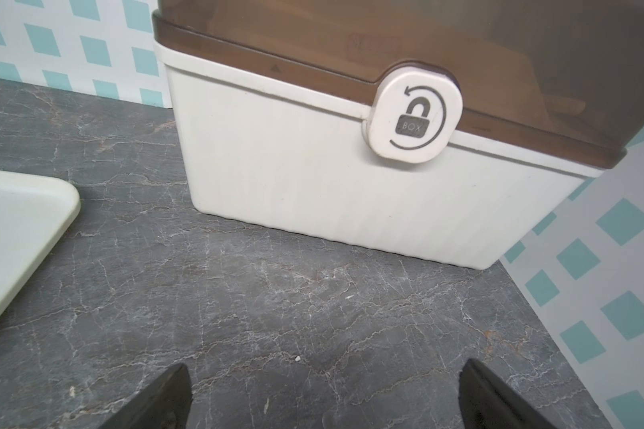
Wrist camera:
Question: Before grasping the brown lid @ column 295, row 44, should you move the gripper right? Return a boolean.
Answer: False

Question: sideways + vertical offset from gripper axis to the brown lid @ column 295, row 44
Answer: Left: 1.6 centimetres and up: 11.0 centimetres

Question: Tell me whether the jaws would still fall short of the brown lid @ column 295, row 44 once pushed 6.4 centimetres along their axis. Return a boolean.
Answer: True

